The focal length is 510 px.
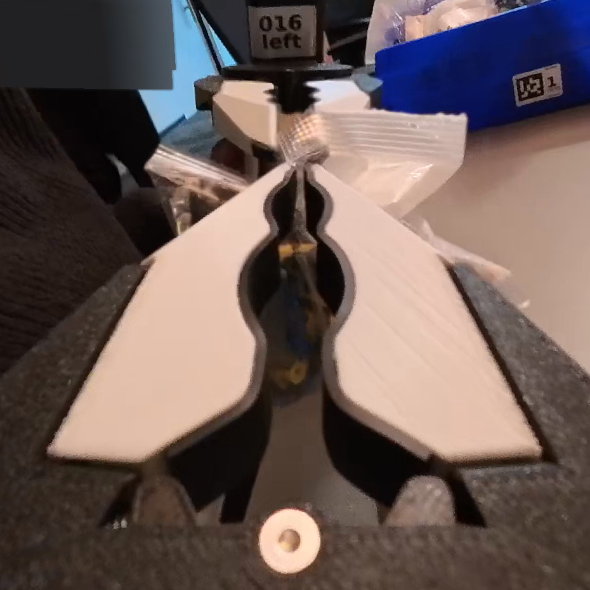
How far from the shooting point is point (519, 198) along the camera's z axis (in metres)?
0.36

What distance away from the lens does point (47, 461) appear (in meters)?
0.07

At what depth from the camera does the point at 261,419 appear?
0.08m

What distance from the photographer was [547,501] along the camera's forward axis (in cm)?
6.4

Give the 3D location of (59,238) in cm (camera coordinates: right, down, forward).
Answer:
(-12.4, -3.3, 26.9)

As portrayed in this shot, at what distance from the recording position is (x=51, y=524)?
6.2cm

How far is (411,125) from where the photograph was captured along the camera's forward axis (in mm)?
149

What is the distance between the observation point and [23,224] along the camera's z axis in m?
0.26

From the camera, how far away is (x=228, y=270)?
9.5cm

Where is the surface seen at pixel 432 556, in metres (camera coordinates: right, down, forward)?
(0.014, 0.025, 0.055)

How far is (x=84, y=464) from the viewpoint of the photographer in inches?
2.68
